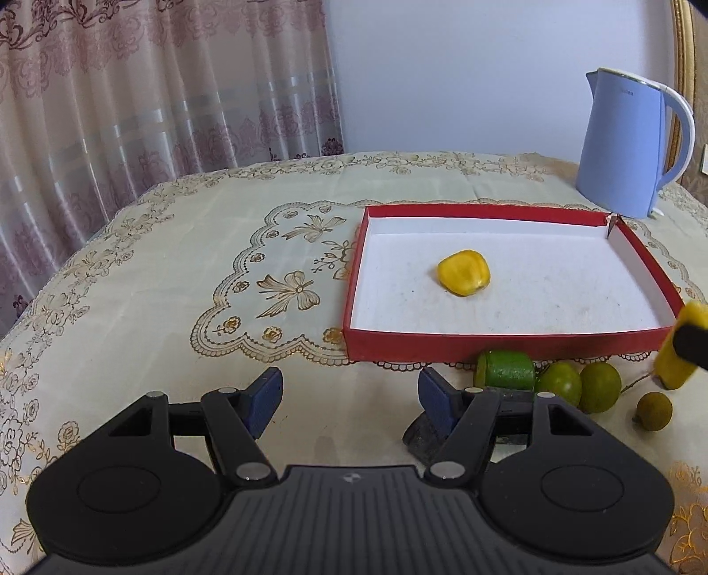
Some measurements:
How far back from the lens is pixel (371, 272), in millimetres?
Close to 320 millimetres.

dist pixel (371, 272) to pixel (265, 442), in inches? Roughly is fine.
The distance is about 7 inches.

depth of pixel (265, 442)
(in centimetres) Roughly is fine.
Around 19 centimetres.

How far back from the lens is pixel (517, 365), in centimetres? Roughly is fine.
Looks like 19 centimetres.

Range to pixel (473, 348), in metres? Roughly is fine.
Maybe 0.21 metres.

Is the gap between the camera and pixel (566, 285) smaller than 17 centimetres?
no

